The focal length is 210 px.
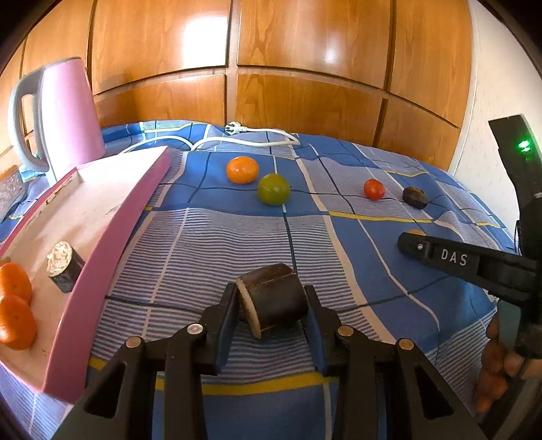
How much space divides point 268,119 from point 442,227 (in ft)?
1.35

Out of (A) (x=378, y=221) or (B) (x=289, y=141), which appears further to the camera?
(B) (x=289, y=141)

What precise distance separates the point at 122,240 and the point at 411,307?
0.735ft

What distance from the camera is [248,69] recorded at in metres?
0.35

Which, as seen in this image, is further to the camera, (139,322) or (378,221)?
(378,221)

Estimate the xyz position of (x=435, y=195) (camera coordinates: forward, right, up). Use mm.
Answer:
(265, 284, 67)

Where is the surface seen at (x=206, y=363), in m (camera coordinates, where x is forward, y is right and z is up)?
(0.062, -0.022, -0.046)

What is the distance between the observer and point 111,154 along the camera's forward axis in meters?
0.33

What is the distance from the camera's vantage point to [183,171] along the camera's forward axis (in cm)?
25.3

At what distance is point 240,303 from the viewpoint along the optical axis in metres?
0.11

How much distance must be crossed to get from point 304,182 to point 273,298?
193 mm

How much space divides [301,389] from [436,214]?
0.29m

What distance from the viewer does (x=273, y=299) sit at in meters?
0.10

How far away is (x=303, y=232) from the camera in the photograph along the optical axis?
18.1 cm

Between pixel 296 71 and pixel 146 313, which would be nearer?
pixel 146 313

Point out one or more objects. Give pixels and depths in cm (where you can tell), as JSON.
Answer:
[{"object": "dark brown fruit", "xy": [414, 197], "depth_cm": 23.9}, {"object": "pink tray", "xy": [102, 250], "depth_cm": 10.3}, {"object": "green fruit", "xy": [273, 189], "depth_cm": 19.7}, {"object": "white power cord", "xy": [261, 144]}, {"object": "red tomato", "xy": [373, 189], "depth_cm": 23.7}, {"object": "pink kettle", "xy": [64, 112]}]

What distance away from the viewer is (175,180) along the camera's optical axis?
0.23 metres

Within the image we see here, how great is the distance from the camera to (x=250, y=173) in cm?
23.4
